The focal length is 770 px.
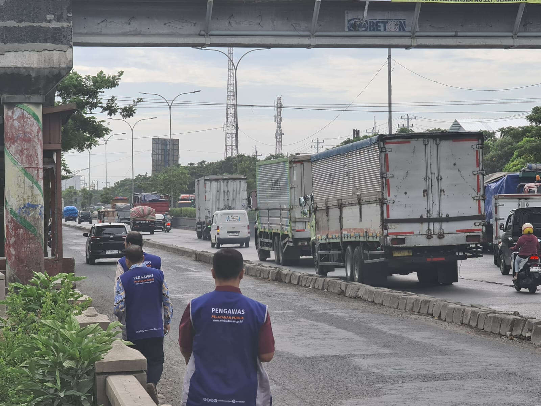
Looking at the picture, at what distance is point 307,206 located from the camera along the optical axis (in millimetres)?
24562

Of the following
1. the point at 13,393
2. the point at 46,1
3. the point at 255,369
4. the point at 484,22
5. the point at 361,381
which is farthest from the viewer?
the point at 484,22

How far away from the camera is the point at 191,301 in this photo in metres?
4.31

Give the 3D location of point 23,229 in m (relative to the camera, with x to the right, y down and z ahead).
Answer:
(-5.14, 0.54, 16.05)

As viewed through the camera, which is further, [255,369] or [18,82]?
[18,82]

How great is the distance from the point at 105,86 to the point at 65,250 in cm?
1154

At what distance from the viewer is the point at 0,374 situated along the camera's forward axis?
6223 mm

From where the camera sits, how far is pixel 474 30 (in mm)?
19812

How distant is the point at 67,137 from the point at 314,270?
37.2 feet

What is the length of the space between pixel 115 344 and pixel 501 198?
20.2 meters

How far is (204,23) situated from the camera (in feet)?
60.5

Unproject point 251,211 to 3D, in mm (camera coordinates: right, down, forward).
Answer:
(-1439, 661, 59250)

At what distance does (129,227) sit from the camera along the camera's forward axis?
237ft

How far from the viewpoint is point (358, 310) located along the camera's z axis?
48.4 feet

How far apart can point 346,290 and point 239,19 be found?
22.8 ft

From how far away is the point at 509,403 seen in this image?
7227mm

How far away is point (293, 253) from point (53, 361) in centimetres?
2062

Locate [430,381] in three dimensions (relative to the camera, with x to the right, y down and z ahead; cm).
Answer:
(171, 191, 824)

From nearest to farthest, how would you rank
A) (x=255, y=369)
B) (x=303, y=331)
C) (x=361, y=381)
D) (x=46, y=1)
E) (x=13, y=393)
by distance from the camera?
(x=255, y=369) → (x=13, y=393) → (x=361, y=381) → (x=303, y=331) → (x=46, y=1)

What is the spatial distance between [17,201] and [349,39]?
28.9 feet

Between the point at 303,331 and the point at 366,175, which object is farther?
the point at 366,175

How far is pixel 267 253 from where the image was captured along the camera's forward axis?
29391mm

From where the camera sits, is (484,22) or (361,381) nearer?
(361,381)
